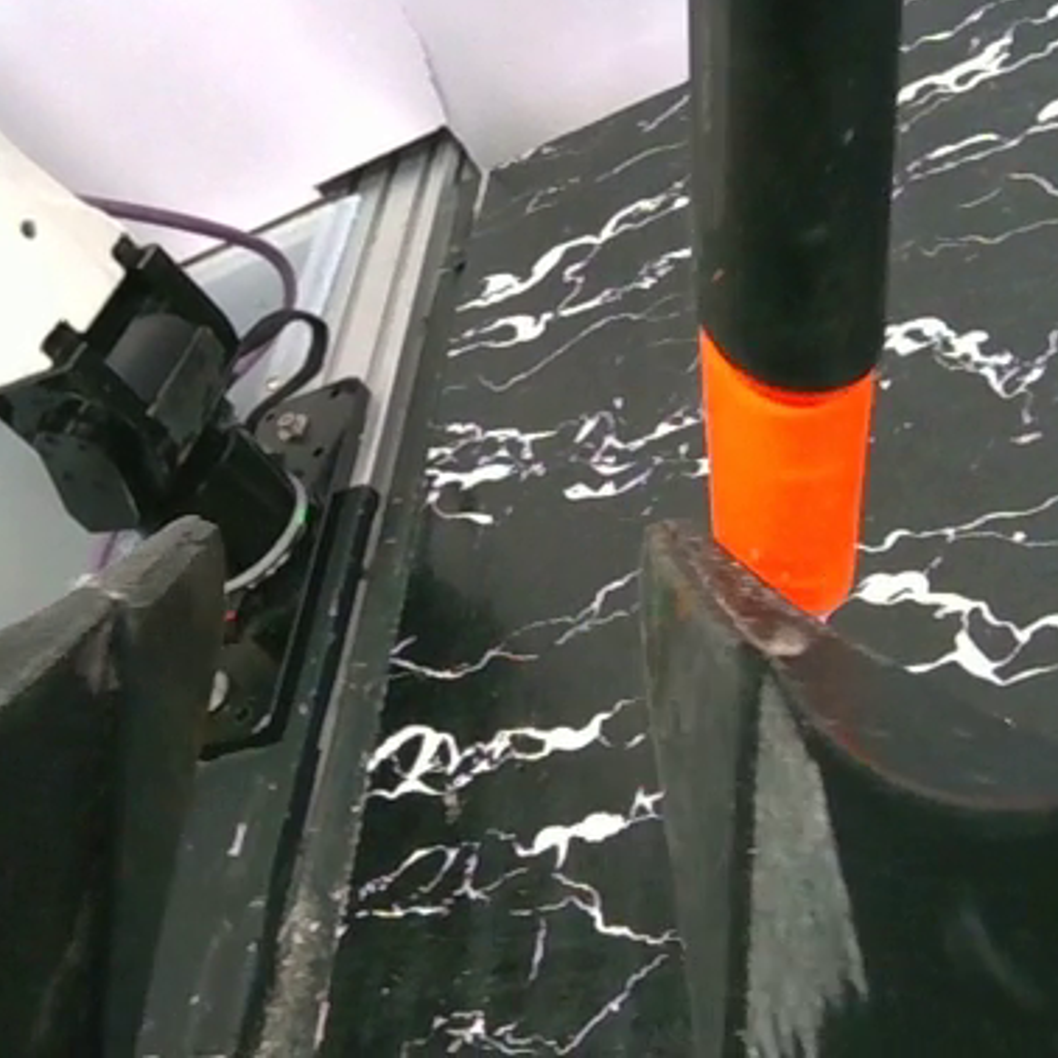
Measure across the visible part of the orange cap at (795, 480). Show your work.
True span ≈ 1.4 cm
Endpoints: (711, 471), (864, 488)
Span in the image = √((864 - 711)² + (488 - 471)²) = 154 px
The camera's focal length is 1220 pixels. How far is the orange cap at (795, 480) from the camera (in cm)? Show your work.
Depth = focal length × true span / span in the image = 1220 × 1.4 / 154 = 11.1 cm
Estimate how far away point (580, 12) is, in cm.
66.7
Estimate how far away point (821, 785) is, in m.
0.072
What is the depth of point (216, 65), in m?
0.719
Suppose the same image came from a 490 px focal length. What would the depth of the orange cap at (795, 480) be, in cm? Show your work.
Depth = focal length × true span / span in the image = 490 × 1.4 / 154 = 4.5 cm
